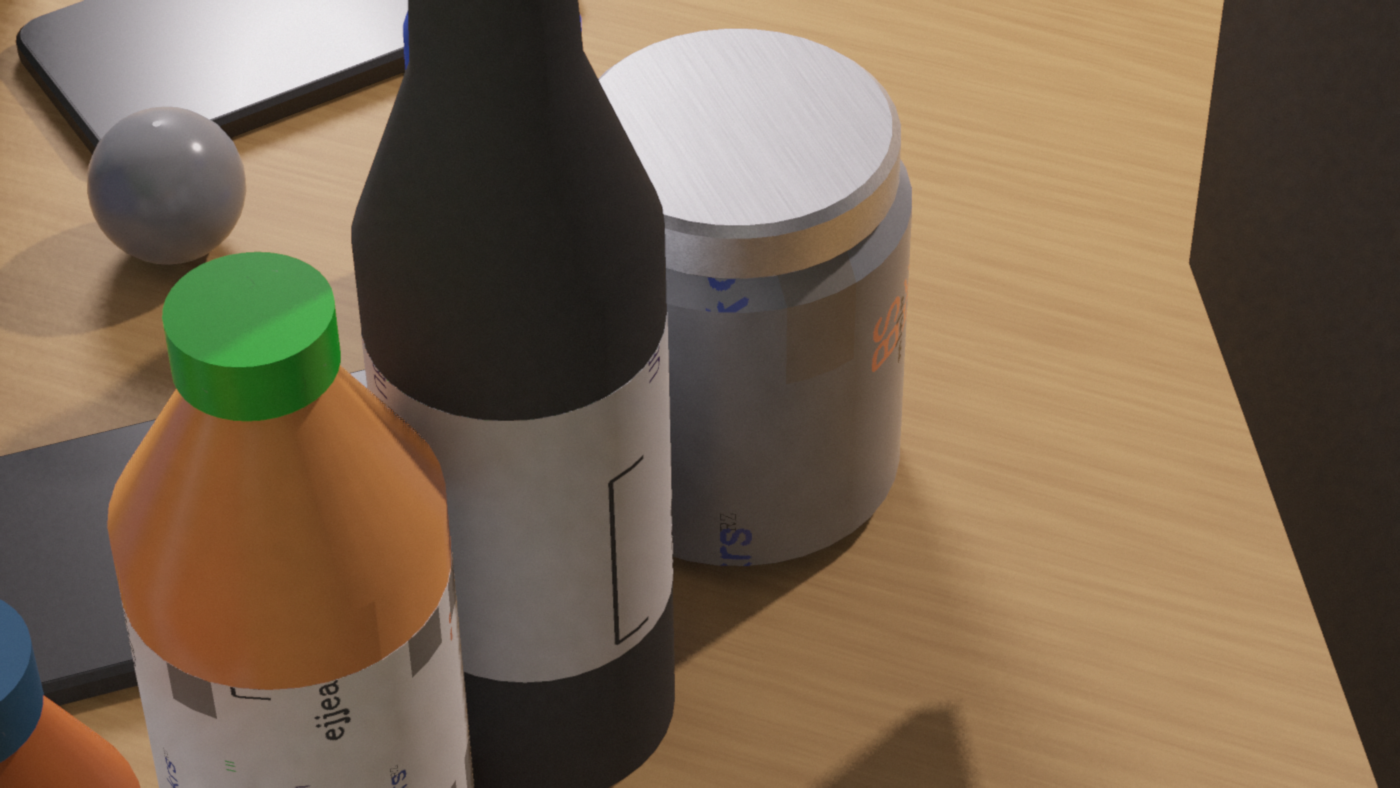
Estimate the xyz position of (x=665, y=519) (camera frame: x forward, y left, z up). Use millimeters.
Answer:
(641, 7, -26)

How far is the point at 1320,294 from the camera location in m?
0.58

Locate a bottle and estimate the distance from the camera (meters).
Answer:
(286, 555), 0.553 meters

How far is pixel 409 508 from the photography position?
56.7 centimetres

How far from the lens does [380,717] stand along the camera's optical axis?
1.908ft

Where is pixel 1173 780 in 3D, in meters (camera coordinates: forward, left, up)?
(0.673, -0.102, -0.083)

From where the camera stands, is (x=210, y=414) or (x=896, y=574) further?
(x=896, y=574)

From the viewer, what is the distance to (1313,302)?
0.58 m

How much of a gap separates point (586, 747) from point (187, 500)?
13.8 cm

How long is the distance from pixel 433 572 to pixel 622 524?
5.8cm

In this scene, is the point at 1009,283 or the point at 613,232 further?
the point at 1009,283

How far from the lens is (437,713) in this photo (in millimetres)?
597

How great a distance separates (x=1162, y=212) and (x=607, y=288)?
0.27m

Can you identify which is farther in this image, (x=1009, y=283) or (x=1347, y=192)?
(x=1009, y=283)

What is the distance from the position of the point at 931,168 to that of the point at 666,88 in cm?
15.8

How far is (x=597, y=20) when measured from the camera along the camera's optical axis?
870 mm

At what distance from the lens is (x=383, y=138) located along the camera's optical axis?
58.0 centimetres

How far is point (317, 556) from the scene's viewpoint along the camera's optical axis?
55.4cm
